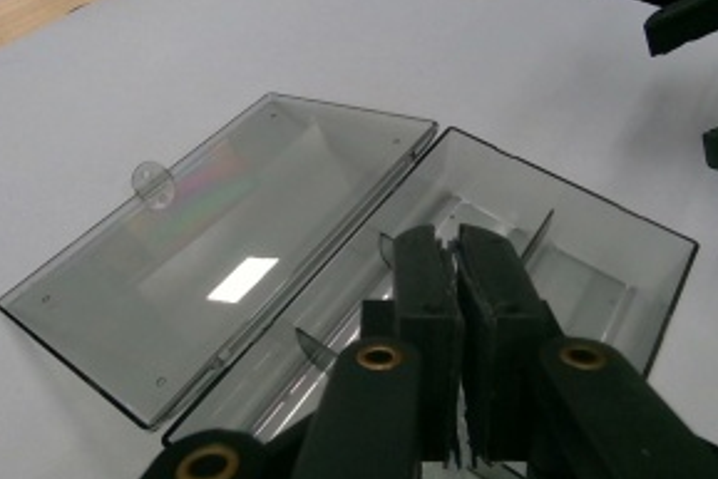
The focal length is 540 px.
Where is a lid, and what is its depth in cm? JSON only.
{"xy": [160, 294], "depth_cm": 24.8}
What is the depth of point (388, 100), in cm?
33.7
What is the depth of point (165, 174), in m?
0.290
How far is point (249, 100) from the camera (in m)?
0.331
